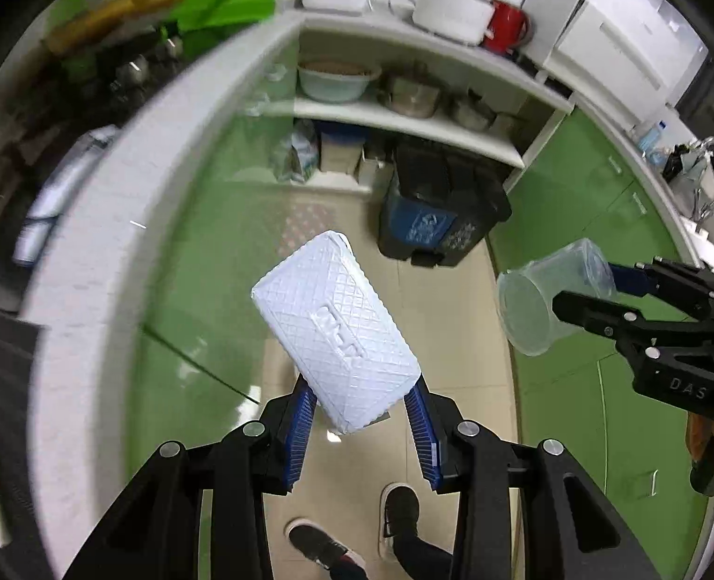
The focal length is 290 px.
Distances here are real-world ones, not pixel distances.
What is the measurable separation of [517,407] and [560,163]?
3.063ft

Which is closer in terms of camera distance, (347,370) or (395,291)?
(347,370)

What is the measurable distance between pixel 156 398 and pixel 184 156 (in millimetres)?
189

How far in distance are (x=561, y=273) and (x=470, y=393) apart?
92.6cm

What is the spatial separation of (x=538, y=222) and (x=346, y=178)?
0.798 m

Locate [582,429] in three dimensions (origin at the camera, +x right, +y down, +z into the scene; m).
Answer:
(0.683, 0.413, 0.593)

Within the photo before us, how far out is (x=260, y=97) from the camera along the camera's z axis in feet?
1.100

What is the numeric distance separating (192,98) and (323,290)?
0.900 feet

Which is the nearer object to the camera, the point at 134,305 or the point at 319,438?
the point at 134,305

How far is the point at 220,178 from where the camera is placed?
291mm

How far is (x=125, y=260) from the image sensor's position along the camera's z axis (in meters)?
0.126

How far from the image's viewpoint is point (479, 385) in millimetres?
946

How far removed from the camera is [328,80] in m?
0.740

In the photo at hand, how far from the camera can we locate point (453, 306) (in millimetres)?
1079

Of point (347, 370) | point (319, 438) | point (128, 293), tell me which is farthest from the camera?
point (319, 438)

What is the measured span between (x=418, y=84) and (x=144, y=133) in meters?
0.926

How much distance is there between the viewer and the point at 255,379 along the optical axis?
69.7 cm

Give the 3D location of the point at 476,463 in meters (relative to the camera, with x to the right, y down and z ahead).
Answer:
(0.030, 0.043, 0.057)

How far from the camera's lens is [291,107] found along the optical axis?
2.350ft

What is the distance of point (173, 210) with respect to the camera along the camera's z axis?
0.176 m

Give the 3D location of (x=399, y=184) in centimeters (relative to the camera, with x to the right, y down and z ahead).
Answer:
(12.6, -32.0, 82.3)

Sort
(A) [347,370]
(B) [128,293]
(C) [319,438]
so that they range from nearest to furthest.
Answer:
(A) [347,370]
(B) [128,293]
(C) [319,438]

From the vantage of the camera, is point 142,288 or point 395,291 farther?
point 395,291
